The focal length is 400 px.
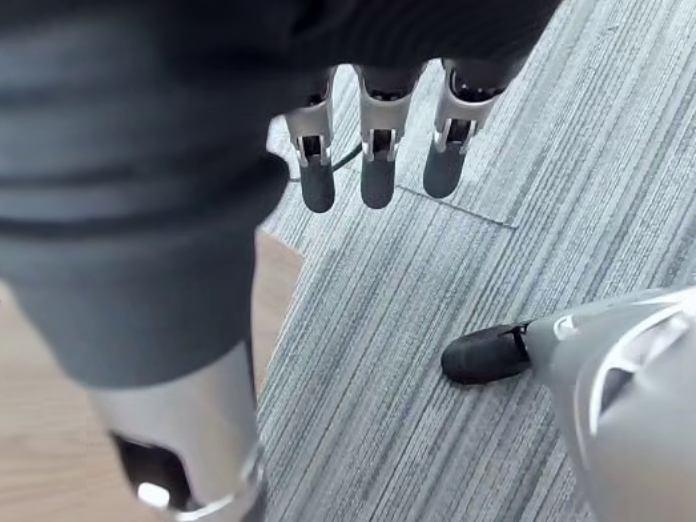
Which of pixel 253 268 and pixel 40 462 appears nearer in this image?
pixel 253 268

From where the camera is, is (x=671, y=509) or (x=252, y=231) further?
(x=671, y=509)

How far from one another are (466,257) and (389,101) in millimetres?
488

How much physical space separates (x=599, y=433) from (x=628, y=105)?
57.0 cm

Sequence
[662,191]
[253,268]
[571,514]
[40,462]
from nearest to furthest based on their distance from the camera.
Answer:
[253,268] → [40,462] → [571,514] → [662,191]

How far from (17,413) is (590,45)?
80.1 centimetres

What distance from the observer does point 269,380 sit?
638mm

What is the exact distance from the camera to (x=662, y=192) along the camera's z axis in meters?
0.550

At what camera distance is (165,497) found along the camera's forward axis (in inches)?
2.72

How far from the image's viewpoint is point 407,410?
0.567m

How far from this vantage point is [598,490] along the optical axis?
173 mm

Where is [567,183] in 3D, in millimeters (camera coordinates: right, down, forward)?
(300, -106, 585)

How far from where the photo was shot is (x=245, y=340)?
68 millimetres

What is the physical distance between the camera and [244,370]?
69mm

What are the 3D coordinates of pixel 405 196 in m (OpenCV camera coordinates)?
(0.087, -0.100, 0.649)

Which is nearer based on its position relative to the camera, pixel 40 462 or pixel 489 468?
pixel 40 462

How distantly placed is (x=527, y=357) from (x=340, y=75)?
1.825 feet

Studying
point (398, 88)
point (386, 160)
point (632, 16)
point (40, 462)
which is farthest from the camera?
point (632, 16)

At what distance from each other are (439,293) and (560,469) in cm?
26.7

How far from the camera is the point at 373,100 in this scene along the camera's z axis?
0.139 metres

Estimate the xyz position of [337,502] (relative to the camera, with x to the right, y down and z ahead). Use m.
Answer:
(-0.016, 0.349, 0.562)

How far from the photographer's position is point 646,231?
21.39 inches

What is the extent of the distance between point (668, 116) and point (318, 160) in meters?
0.615
